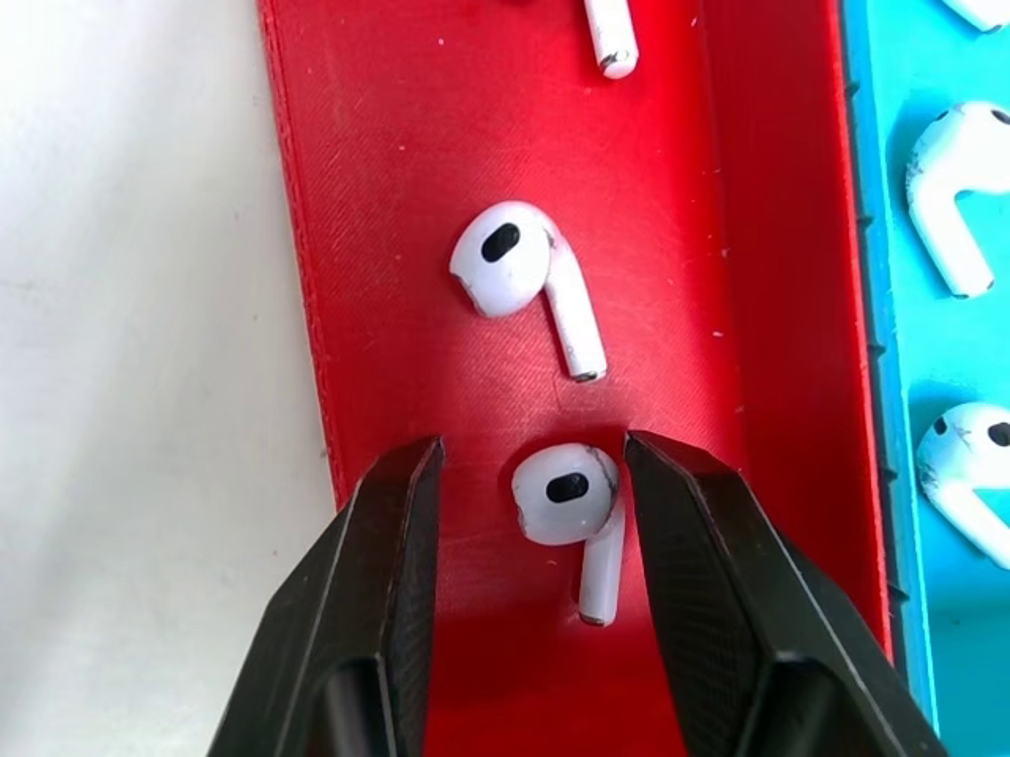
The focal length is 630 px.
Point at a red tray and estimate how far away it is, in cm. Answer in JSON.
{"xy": [692, 177], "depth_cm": 11.2}
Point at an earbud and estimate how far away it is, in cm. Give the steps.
Location: (510, 256)
Opposite edges: (480, 215), (593, 379)
Apparent size = √((593 − 480)² + (379 − 215)²) = 199 px
Real size ≈ 3.3 cm
Distance from the camera = focal length × real size / apparent size = 630 × 3.3 / 199 = 10.4 cm
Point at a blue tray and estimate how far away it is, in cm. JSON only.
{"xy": [920, 62], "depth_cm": 11.9}
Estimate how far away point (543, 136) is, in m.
0.108
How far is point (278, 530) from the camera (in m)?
0.108
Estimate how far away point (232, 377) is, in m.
0.106
